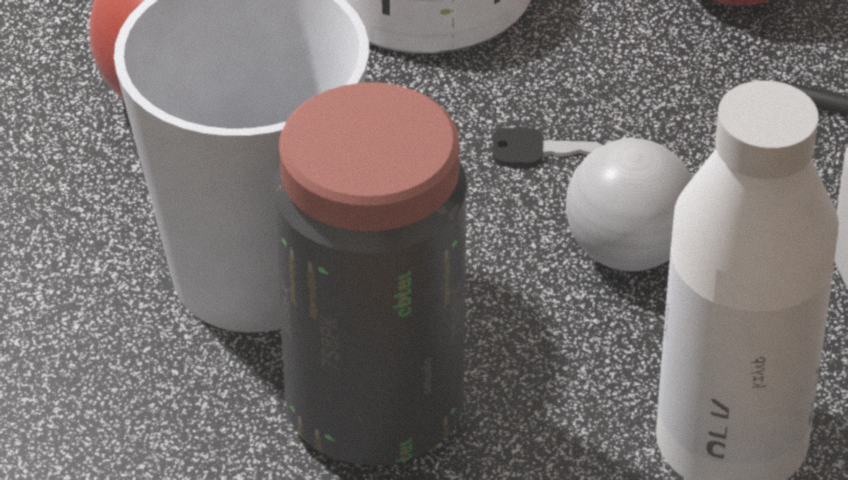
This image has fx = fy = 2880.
How much distance separates the camera from the cup located at (x=222, y=167)? Answer: about 93.4 cm
the depth at the bottle located at (x=748, y=294)? Answer: about 88.5 cm
Does the camera see the jar located at (x=372, y=272) at a greater distance than the surface at (x=835, y=190)? True or false? Answer: false
Let me check the distance from the bottle located at (x=748, y=294) to the cup located at (x=222, y=167). Answer: about 17.7 cm
